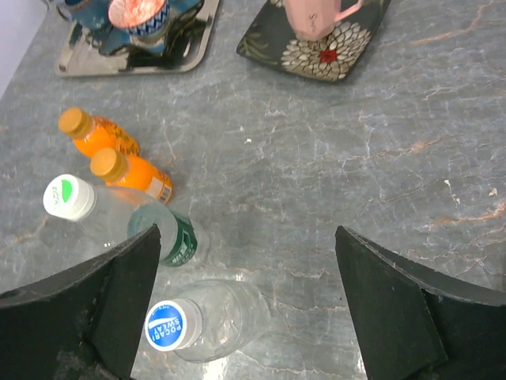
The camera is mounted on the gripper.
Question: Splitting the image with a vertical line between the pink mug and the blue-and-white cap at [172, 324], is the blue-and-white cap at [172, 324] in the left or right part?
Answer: Left.

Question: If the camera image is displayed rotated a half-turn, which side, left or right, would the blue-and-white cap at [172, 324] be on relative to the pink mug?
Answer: Right.

